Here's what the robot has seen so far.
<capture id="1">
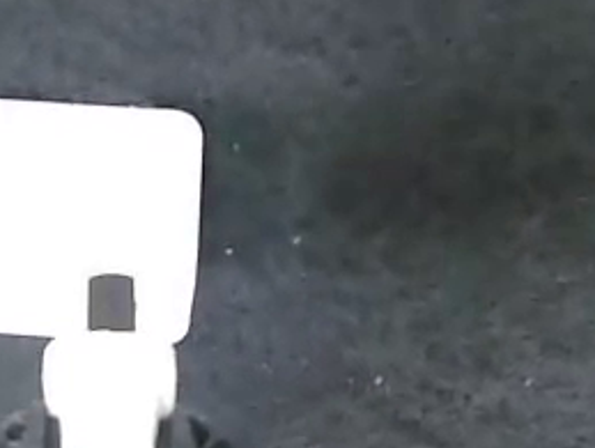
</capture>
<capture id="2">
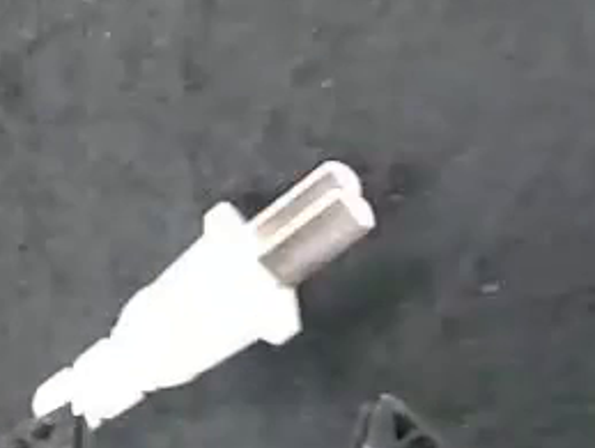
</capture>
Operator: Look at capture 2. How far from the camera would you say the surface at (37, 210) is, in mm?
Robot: 147
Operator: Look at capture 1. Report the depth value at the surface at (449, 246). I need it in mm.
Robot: 160
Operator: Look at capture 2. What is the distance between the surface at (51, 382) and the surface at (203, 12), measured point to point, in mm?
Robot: 56
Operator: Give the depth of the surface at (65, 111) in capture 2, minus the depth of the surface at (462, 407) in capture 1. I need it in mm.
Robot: -35
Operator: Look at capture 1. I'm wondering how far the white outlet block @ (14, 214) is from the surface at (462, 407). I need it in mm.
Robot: 88
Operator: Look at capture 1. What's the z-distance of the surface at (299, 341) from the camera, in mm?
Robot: 172
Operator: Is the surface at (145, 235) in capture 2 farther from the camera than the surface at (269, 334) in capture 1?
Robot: No
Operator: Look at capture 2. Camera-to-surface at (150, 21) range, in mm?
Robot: 145
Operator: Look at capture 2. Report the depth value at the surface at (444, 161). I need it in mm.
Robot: 143
